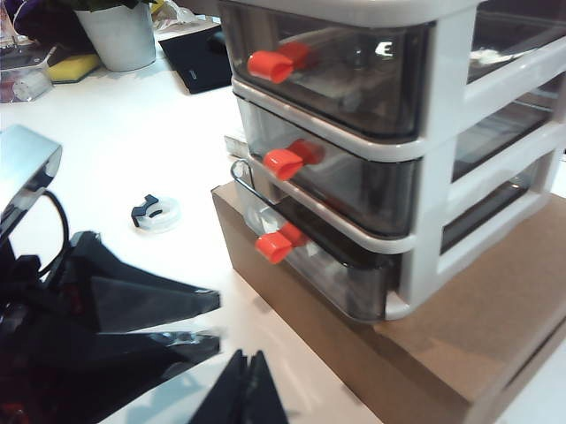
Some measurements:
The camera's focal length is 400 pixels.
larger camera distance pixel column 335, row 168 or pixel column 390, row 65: pixel column 335, row 168
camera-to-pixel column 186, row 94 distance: 74.2 centimetres
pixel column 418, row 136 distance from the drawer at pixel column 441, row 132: 1.1 centimetres
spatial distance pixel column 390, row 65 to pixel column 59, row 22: 102.5 centimetres
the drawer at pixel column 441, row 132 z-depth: 15.3 centimetres
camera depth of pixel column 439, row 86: 13.8 centimetres
